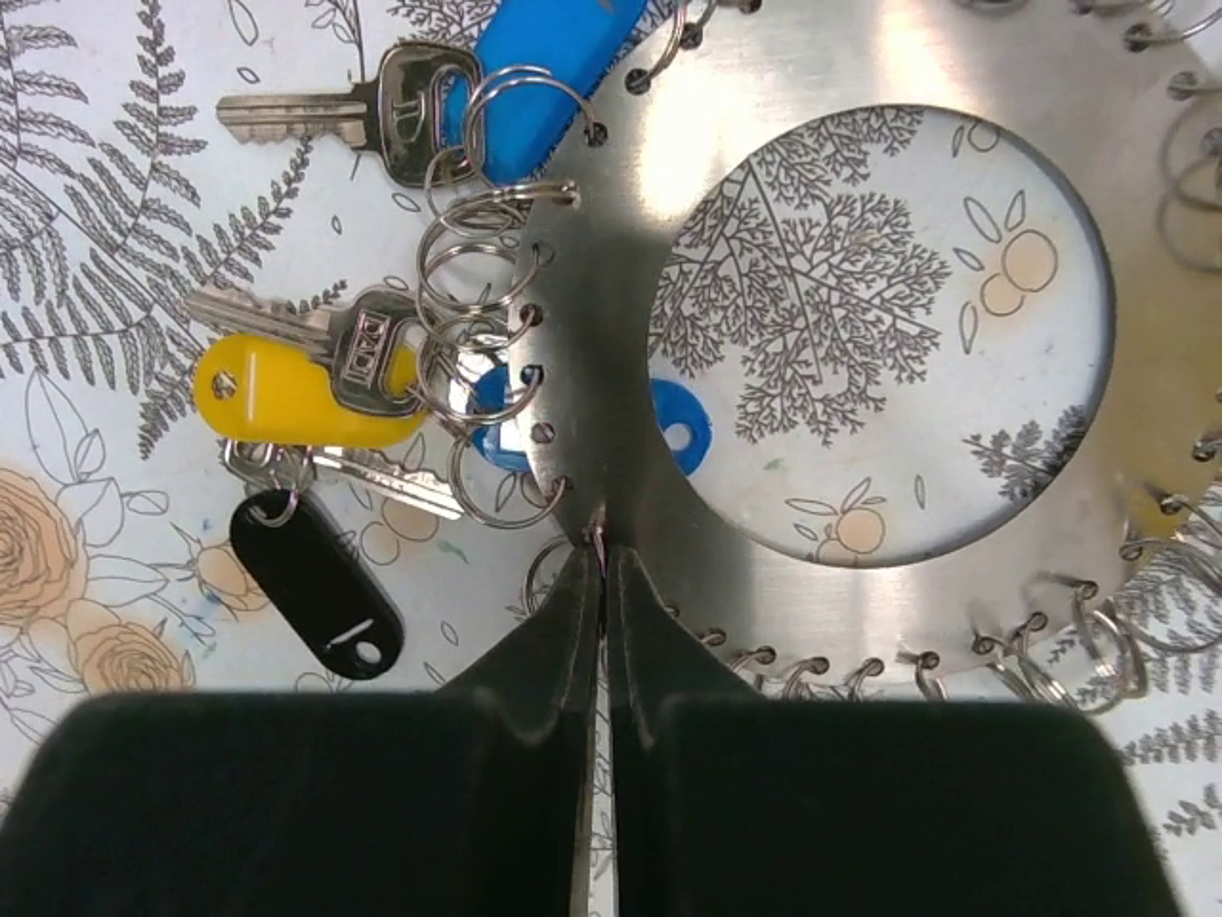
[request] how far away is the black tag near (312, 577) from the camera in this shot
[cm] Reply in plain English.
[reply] The camera is separated from the black tag near (312, 577) by 16.3 centimetres.
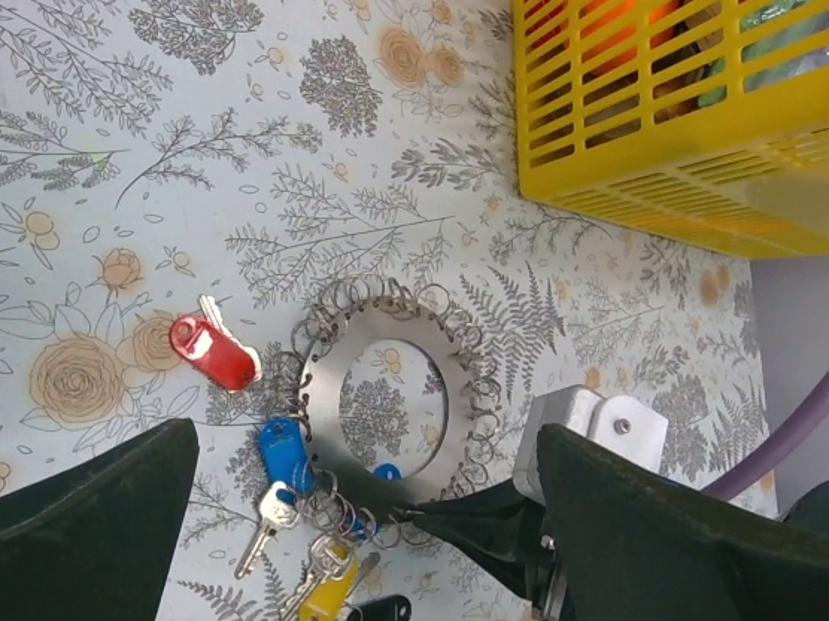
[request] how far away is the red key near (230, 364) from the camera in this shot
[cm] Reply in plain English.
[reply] The camera is separated from the red key near (230, 364) by 30.1 centimetres.
